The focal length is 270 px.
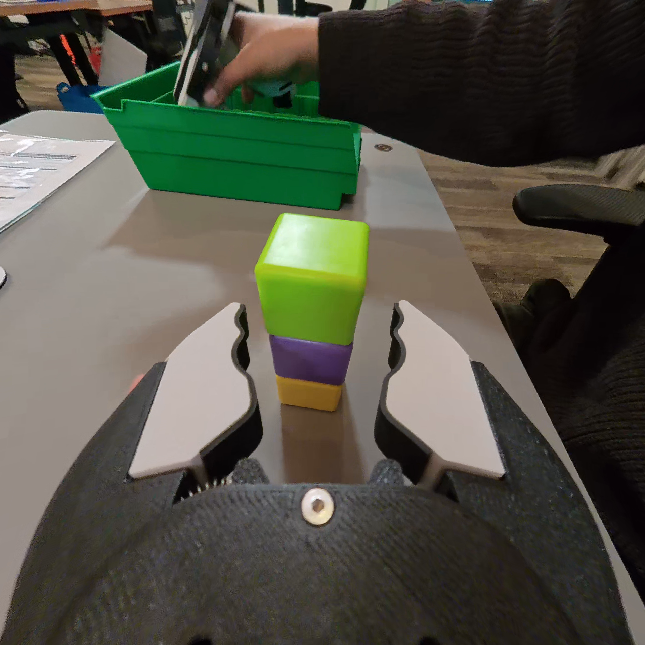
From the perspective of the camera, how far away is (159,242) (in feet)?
0.99

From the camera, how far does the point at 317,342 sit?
127 mm

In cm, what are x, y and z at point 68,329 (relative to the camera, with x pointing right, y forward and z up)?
(-21.2, 22.5, -0.5)

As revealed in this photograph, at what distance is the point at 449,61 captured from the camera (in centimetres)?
26.5

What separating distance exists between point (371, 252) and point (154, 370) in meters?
0.27

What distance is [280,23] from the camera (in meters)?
0.28

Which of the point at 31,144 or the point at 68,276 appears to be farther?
the point at 31,144

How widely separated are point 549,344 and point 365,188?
0.31 m

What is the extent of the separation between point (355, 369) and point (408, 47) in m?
0.32

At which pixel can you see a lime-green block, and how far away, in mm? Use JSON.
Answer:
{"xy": [310, 279], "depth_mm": 98}

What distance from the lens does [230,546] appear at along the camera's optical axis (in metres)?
0.04

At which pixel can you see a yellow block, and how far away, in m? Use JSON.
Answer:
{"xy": [309, 392], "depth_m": 0.172}

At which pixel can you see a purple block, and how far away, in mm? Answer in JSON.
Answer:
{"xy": [310, 359], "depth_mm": 140}

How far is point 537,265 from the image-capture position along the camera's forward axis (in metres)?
1.48

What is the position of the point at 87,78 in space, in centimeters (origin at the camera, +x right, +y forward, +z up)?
(-200.9, 231.7, 209.0)

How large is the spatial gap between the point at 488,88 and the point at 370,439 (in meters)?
0.35

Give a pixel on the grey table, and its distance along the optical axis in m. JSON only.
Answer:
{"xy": [104, 296], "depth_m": 0.250}

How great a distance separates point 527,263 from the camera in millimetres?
1484

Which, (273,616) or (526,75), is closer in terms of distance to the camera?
(273,616)

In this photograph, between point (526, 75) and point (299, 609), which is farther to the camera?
point (526, 75)

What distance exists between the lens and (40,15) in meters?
1.62
